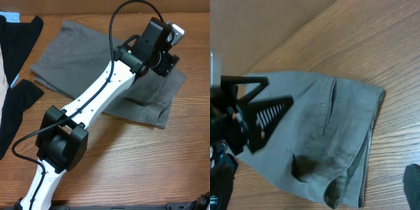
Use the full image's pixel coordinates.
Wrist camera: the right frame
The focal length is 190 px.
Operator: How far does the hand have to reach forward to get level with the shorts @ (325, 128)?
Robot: 11.3 inches.
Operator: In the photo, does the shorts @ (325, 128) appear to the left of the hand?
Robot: Nope.
